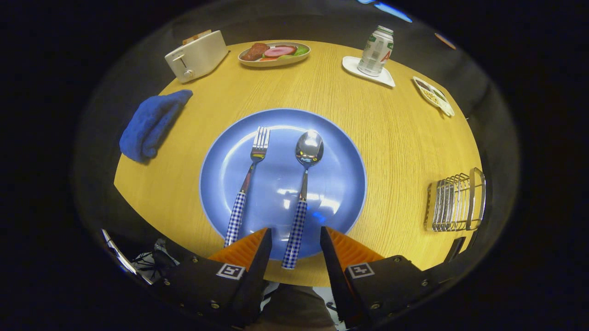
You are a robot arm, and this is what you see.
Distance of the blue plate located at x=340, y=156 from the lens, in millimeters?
around 195 mm

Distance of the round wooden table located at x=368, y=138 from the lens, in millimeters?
around 221 mm

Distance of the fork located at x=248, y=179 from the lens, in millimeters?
around 181 mm

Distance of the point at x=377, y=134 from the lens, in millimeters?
around 223 mm

